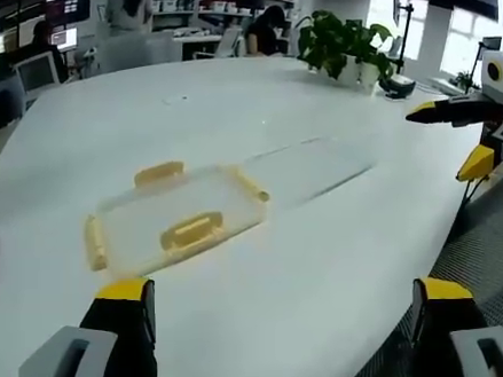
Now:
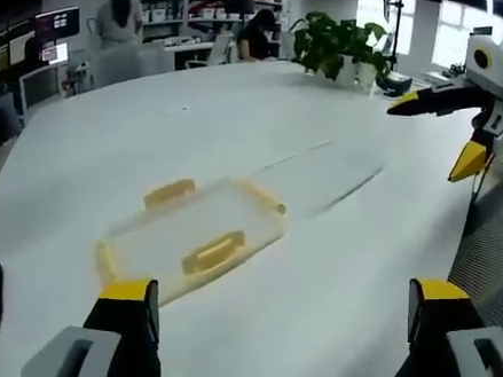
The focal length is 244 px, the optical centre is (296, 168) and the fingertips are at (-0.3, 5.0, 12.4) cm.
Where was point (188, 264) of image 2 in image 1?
[166, 239]
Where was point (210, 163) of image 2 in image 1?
[205, 150]
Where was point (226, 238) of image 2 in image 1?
[203, 217]
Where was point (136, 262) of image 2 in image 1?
[121, 235]
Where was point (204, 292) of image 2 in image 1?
[181, 268]
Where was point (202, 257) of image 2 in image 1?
[179, 233]
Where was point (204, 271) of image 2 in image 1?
[181, 247]
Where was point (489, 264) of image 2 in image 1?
[474, 269]
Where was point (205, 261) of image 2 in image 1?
[182, 238]
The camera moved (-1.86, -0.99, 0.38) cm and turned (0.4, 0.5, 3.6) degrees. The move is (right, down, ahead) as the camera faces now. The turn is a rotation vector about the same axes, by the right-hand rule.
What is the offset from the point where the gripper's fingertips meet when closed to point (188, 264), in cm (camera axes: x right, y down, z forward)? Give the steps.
In image 1: (166, 239)
Lens distortion: too large to triangulate
Depth ≈ 16.6 cm
Right of the camera ≈ -8.4 cm
Down from the camera ≈ 7.4 cm
From the fingertips = (right, down, depth) - fingertips = (-8.4, 7.4, 16.6) - (-0.3, 5.0, 12.4) = (-8.1, 2.4, 4.2) cm
Between the fingers? no
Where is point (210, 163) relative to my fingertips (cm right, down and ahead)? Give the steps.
In image 1: (205, 150)
Lens distortion: too large to triangulate
Depth ≈ 34.0 cm
Right of the camera ≈ -12.5 cm
Down from the camera ≈ -0.8 cm
From the fingertips = (right, down, depth) - fingertips = (-12.5, -0.8, 34.0) - (-0.3, 5.0, 12.4) = (-12.2, -5.8, 21.6) cm
Between the fingers? no
